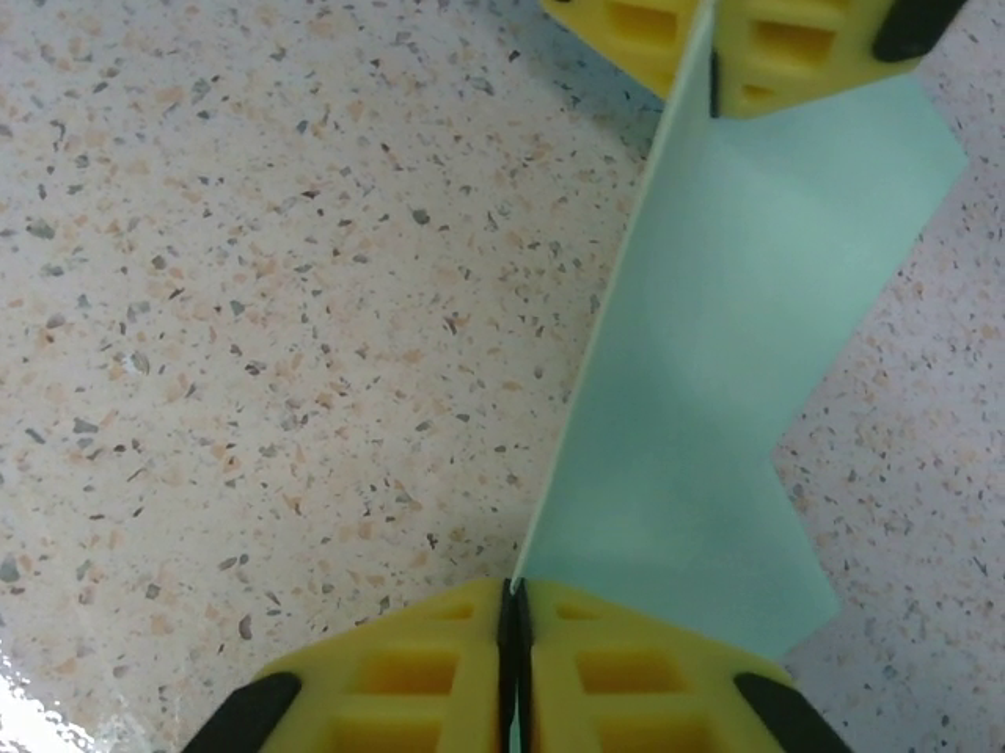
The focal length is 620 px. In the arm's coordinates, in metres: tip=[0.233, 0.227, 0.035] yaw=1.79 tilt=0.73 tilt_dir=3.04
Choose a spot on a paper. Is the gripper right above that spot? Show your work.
Paper: pixel (776, 220)
Where the gripper would land: (475, 592)
Offset right in the picture: about 0.066 m
Offset up in the picture: about 0.080 m
Picture right, in the arm's axes = (cos(yaw), sin(yaw)) = (cos(1.79), sin(1.79)) = (-0.217, 0.976)
Picture up, in the arm's axes = (-sin(yaw), cos(yaw)) = (-0.976, -0.217)
Move = offset right * picture right + offset up * picture up = 0.066 * (-0.217, 0.976) + 0.080 * (-0.976, -0.217) = (-0.092, 0.047) m
Goal = tip + move = (0.233, 0.227) + (-0.092, 0.047) = (0.141, 0.274) m
Distance to move = sqrt((-0.092)^2 + 0.047^2) = 0.103 m
Lined up (within 0.02 m)? 0.103 >= 0.02, so no
